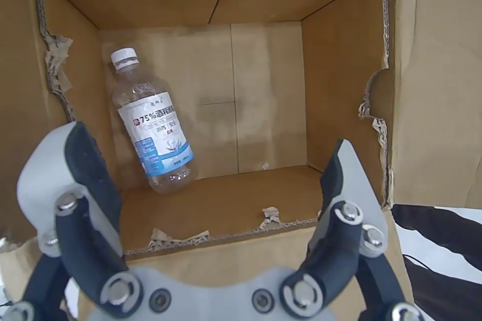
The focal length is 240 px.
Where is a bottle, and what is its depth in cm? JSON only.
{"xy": [141, 98], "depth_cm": 27.5}
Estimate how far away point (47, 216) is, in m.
0.080
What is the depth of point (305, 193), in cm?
29.2
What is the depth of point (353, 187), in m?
0.096
